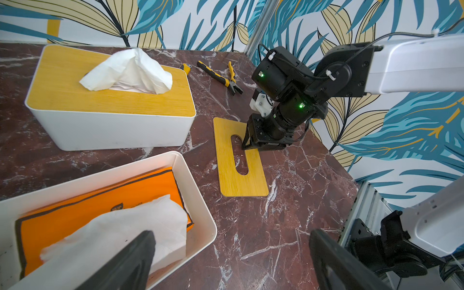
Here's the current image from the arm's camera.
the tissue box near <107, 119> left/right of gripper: Left
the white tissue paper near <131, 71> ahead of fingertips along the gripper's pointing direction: 7.7 in
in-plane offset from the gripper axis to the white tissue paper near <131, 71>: 5.8 in to the left; 2.7 in up
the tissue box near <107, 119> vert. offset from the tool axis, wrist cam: 0.5 in up
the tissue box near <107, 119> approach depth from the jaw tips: 6.4 in
